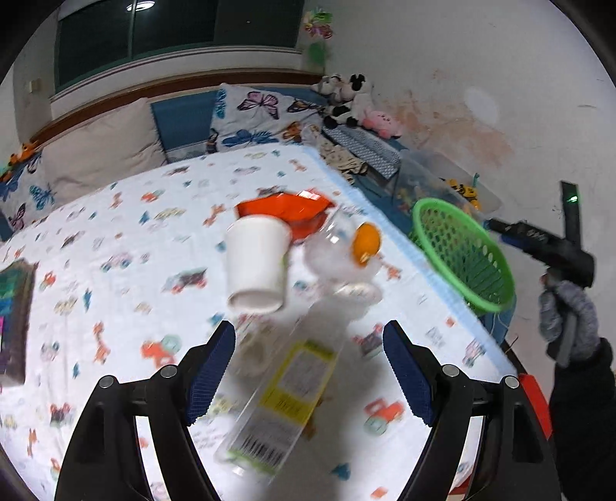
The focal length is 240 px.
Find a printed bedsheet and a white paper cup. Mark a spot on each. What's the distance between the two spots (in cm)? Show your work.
Printed bedsheet: at (129, 288), depth ≈ 22.8 cm
White paper cup: at (257, 241), depth ≈ 22.9 cm
Difference across the image ≈ 17.6 cm
Depth difference = 22.9 - 22.8 = 0.1 cm
Straight-line distance = sqrt(difference across the image^2 + depth difference^2) = sqrt(17.6^2 + 0.1^2) = 17.6 cm
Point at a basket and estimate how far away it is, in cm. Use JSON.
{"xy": [458, 247], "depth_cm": 48.5}
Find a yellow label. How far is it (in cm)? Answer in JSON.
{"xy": [296, 388], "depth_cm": 14.8}
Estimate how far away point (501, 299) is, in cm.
33.5
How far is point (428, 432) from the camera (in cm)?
17.1
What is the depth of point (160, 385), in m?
0.060
